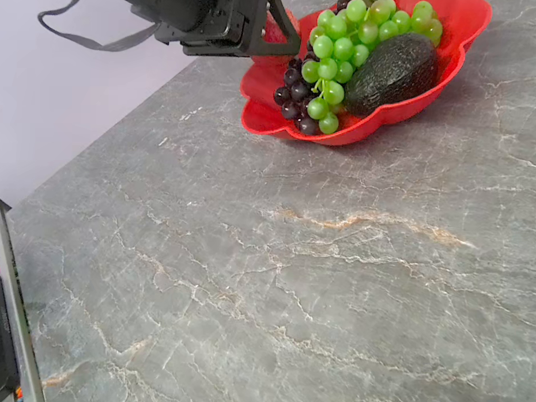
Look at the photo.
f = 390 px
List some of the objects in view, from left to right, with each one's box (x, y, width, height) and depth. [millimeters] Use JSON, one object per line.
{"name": "dark purple grape bunch", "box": [274, 58, 46, 77], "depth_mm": 397}
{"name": "dark green avocado", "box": [345, 33, 93, 84], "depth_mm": 326}

